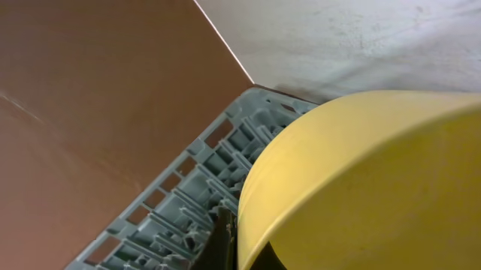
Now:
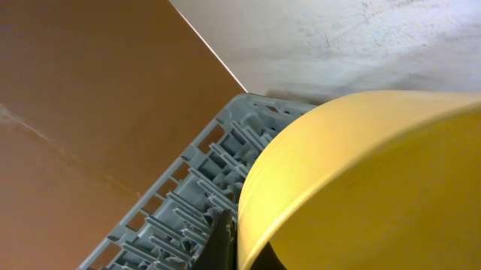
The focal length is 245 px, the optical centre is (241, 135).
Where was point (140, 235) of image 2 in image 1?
[140, 228]
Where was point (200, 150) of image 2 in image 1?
[207, 144]
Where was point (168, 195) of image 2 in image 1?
[173, 190]
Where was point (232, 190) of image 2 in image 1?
[239, 188]
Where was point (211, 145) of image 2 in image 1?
[220, 141]
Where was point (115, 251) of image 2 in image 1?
[113, 245]
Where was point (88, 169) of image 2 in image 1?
[84, 155]
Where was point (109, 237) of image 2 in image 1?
[108, 230]
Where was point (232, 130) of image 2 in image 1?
[241, 125]
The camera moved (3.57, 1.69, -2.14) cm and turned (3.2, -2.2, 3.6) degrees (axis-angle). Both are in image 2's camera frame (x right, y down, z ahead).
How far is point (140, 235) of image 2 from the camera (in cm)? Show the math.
In image 1: (140, 228)
Lens distortion: small
Without the rotation = (140, 228) rotated by (-3.2, 2.2, -3.6) degrees = (155, 248)
Disparity in x = 155 − 140 = 15 px
Pixels from centre = 155 − 241 = -86 px
Depth = (focal length × move right − pixels from centre × move ahead) / disparity = (245 × 3.57 − (-86) × (-2.14)) / 15 = (874.65 − 184.04) / 15 = 690.61 / 15 = 46.0 cm
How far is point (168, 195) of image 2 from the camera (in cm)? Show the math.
In image 1: (173, 190)
Lens distortion: small
Without the rotation = (173, 190) rotated by (-3.2, 2.2, -3.6) degrees = (186, 208)
Disparity in x = 186 − 168 = 18 px
Pixels from centre = 186 − 241 = -55 px
Depth = (focal length × move right − pixels from centre × move ahead) / disparity = (245 × 3.57 − (-55) × (-2.14)) / 18 = (874.65 − 117.7) / 18 = 756.95 / 18 = 42.1 cm
